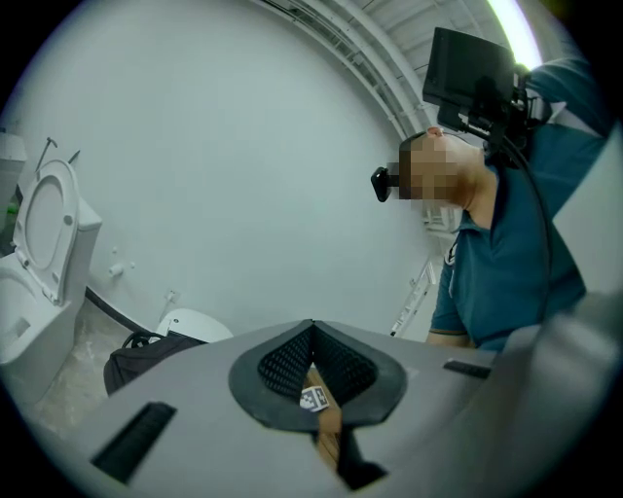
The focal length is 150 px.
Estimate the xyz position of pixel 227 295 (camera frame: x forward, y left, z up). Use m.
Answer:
(0.778, 0.489, -0.276)

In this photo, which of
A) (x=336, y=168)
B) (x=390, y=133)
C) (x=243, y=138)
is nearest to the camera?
(x=243, y=138)

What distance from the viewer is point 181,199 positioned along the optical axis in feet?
1.912

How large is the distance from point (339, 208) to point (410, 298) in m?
1.860

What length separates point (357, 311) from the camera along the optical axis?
135.2 centimetres

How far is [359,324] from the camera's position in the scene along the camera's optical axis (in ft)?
4.676

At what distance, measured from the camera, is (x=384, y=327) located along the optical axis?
174.6 cm

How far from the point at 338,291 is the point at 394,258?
0.821m

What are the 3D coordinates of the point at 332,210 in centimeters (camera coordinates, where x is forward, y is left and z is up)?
(101.1, -15.4, 26.7)

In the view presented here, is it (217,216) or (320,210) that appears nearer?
(217,216)

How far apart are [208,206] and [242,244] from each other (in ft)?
0.894

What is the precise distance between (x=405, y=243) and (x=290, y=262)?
141.6 centimetres

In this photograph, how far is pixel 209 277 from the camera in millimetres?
717

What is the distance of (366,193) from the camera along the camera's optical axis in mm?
1132

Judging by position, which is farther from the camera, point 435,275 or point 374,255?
point 435,275

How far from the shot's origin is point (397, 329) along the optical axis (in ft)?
6.119

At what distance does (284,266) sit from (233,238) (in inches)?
13.83

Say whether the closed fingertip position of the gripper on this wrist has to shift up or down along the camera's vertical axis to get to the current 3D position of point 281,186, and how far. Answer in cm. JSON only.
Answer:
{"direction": "up", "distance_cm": 42.0}

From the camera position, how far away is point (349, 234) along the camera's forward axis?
44.34 inches

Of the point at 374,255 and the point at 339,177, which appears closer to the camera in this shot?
the point at 339,177

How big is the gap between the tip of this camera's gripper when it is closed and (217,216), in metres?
0.792

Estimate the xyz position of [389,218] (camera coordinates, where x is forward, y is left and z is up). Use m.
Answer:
(1.335, -0.782, 0.297)

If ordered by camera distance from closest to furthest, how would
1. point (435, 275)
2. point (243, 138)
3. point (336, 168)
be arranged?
point (243, 138) < point (336, 168) < point (435, 275)

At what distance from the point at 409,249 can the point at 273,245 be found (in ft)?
5.457

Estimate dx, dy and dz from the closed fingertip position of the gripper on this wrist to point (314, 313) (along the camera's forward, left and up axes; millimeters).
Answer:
(994, -26, -464)

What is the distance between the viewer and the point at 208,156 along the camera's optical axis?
59.9cm

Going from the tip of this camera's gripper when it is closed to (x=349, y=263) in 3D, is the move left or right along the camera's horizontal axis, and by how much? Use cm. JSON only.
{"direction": "right", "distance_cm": 31.5}
